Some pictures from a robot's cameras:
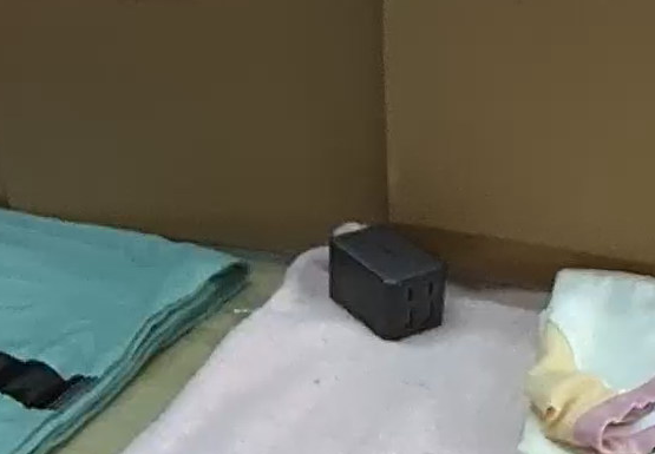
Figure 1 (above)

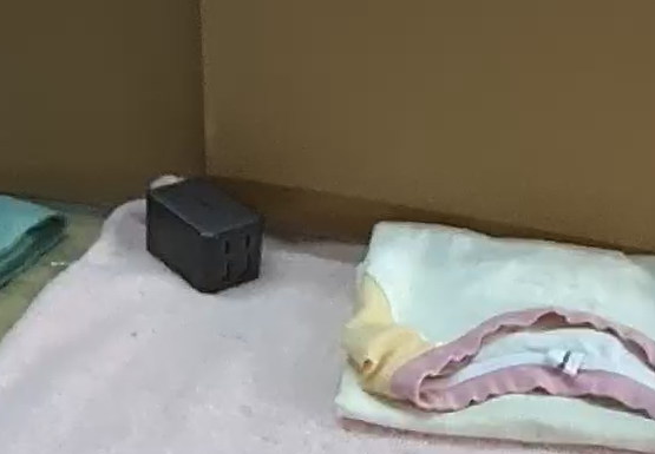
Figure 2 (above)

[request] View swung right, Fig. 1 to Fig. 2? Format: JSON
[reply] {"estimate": "yes"}
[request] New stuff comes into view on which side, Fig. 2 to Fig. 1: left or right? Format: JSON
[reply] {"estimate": "left"}
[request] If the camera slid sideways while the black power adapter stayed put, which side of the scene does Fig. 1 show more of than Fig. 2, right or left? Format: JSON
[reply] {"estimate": "left"}
